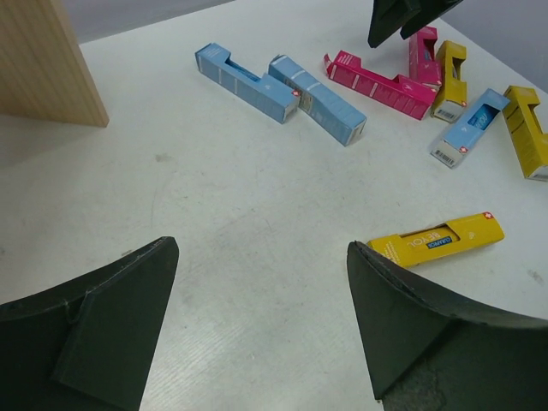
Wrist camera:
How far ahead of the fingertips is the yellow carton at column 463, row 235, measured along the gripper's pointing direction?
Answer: 137 millimeters
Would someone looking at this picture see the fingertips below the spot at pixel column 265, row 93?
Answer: Yes
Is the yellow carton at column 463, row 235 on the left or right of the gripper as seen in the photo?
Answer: Right
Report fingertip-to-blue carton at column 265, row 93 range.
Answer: 351 millimeters
